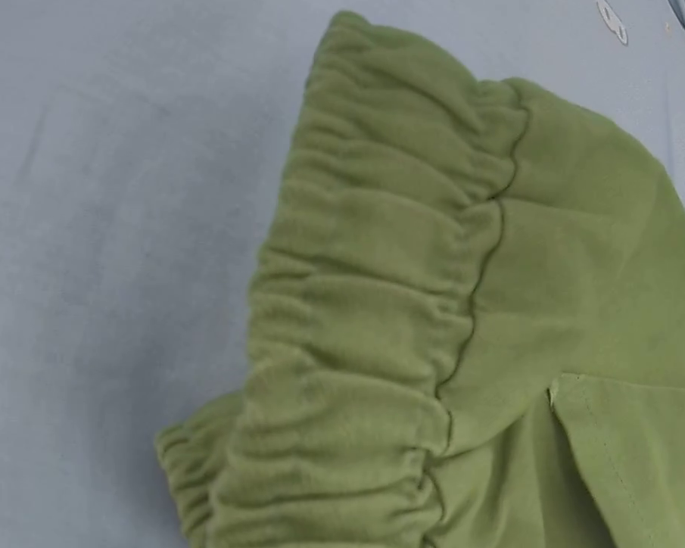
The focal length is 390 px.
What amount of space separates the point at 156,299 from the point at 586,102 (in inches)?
8.12

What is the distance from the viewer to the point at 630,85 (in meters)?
0.213

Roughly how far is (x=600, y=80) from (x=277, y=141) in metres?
0.198

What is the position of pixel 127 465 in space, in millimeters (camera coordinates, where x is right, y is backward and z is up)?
(-45, -71, -35)

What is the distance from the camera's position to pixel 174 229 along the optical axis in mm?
85

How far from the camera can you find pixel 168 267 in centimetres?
8.3

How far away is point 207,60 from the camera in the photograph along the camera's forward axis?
0.095m

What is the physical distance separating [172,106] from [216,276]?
0.132 ft

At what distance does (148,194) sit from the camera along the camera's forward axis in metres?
0.084

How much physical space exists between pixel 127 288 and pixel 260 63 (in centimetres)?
6.2

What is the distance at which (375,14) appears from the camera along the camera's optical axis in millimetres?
121

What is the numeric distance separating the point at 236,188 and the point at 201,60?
3.4cm

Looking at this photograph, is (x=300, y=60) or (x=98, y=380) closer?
(x=98, y=380)

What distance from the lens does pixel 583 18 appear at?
0.197 meters

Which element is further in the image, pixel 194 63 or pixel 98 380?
pixel 194 63

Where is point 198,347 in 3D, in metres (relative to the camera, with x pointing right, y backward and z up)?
(-0.030, -0.083, -0.014)

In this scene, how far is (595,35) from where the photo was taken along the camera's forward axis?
7.85 inches

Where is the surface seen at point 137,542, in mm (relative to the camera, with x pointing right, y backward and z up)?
(-46, -68, -51)

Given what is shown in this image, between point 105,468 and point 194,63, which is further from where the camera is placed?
point 194,63

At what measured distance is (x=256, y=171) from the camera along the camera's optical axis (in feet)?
0.313

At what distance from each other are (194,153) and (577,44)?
0.680 ft
